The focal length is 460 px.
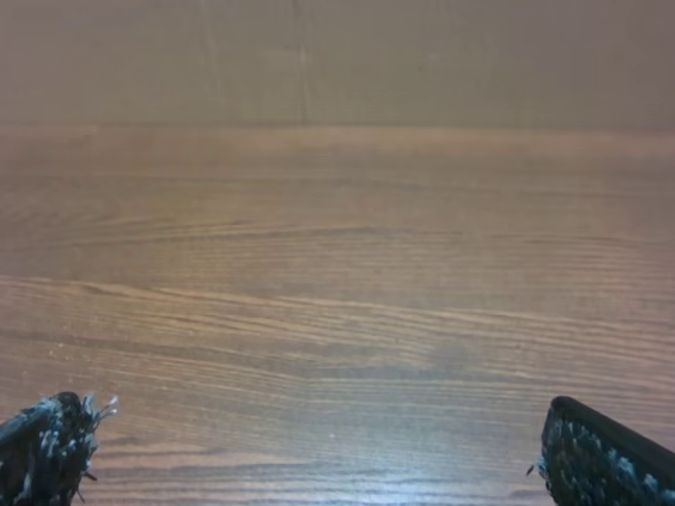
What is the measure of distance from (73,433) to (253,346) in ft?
1.175

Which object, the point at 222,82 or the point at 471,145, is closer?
the point at 471,145

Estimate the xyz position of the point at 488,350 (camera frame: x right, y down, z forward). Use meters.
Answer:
(0.137, 0.089, 0.419)

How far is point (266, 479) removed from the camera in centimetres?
34.4

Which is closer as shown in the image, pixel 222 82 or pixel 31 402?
pixel 31 402

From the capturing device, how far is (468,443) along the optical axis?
1.178 ft

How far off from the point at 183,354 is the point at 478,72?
0.555m

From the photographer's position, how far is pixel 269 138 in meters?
0.729

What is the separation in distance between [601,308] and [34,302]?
23.24 inches

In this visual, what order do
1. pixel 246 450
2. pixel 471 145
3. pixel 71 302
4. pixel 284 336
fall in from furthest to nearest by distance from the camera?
1. pixel 471 145
2. pixel 71 302
3. pixel 284 336
4. pixel 246 450

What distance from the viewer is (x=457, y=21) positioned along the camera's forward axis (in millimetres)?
623

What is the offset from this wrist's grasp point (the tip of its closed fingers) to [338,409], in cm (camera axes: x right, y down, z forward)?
(0.3, 9.7, 28.9)

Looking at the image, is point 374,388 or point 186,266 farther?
point 186,266

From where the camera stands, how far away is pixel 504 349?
0.420 meters

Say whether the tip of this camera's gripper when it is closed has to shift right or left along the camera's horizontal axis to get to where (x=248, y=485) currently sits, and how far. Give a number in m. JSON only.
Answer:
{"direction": "left", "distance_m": 0.065}

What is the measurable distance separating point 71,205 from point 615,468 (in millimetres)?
692

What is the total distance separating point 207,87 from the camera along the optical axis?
0.736 metres

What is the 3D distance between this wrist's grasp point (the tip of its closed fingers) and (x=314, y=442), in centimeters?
29.5

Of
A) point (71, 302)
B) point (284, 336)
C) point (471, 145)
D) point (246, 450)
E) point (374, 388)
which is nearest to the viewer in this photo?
point (246, 450)

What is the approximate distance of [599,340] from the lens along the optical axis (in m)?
0.422

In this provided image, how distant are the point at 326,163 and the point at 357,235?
0.545 ft

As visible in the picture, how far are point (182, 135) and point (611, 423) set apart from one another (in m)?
0.769

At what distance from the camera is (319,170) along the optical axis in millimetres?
652

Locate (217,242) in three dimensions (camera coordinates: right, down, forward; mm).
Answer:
(-146, -13, 548)

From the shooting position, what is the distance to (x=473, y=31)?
24.76 inches

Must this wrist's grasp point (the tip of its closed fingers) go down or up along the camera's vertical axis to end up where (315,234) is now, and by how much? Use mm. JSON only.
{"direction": "up", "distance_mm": 57}

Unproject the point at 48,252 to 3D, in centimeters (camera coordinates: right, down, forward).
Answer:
(-35.8, -0.1, 55.0)
